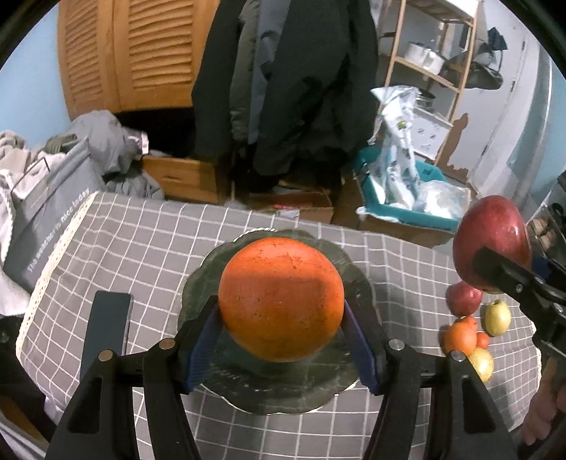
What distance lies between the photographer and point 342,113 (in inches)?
20.75

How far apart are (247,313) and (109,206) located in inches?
17.14

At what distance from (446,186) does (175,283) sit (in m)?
0.71

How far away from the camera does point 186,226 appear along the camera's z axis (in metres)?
0.36

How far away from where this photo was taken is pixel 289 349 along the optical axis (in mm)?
87

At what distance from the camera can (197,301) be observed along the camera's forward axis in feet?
0.84

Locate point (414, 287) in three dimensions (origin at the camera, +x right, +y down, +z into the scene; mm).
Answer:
(231, 99, 338)

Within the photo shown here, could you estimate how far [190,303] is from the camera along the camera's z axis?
252 mm

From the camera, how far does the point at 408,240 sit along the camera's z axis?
586 mm

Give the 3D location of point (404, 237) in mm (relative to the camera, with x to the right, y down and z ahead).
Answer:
(348, 19, 578)

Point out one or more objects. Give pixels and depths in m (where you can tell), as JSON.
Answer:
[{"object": "teal crate", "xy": [403, 214], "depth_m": 0.511}, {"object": "dark flat phone-like slab", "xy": [105, 327], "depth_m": 0.229}, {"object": "grey bag", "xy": [50, 198]}, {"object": "green-yellow apple", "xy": [497, 317]}, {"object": "dark green glass plate", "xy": [351, 282]}, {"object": "small red apple", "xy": [465, 297], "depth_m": 0.291}]

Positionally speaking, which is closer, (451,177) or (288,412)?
(288,412)

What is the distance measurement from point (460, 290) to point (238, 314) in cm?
40.9

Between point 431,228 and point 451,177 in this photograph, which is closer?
point 431,228

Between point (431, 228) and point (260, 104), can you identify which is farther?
point (431, 228)

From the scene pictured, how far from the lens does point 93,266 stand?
0.28m

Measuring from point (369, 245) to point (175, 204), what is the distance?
35.5cm

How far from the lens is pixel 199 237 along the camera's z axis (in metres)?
0.36
